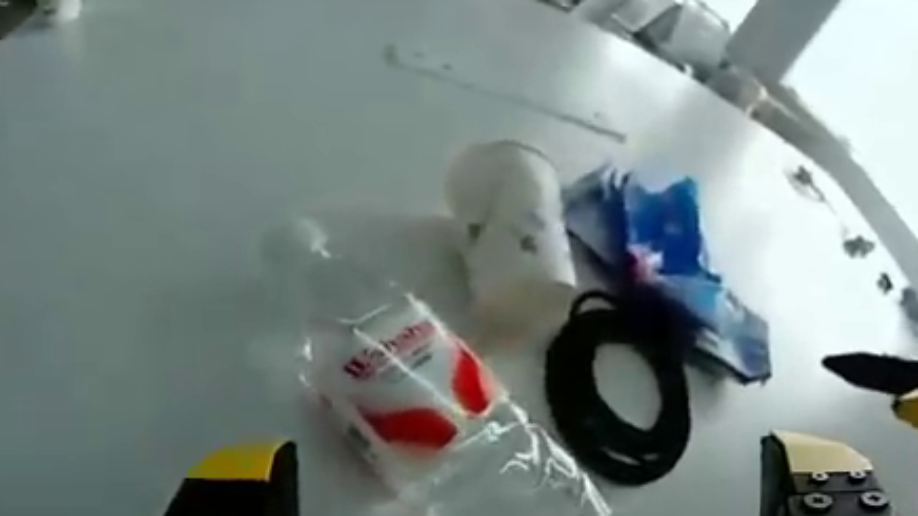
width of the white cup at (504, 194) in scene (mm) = 54
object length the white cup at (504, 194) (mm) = 111
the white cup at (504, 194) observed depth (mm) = 227
